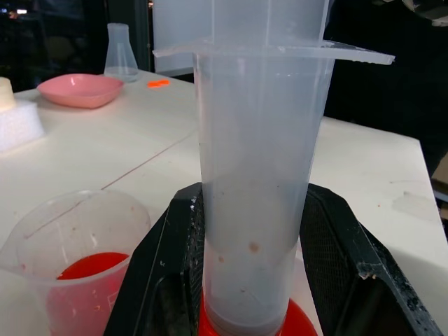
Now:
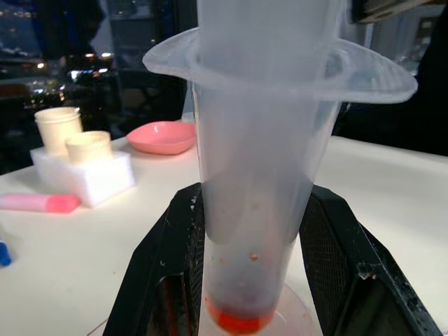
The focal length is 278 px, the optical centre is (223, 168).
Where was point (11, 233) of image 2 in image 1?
out of view
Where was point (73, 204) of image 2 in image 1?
out of view
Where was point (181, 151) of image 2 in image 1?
[99, 106]
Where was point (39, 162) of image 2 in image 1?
out of view
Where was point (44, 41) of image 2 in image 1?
out of view
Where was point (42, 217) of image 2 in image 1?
out of view
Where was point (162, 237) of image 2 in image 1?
on the gripper
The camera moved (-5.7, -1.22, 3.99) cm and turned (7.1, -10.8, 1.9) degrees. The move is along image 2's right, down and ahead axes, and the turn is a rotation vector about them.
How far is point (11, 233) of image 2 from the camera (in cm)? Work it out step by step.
Match in image 1: out of view, so can't triangulate
Depth ~ 34.0 cm
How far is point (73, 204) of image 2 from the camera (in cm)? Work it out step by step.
Match in image 1: out of view, so can't triangulate
Depth ~ 38.2 cm
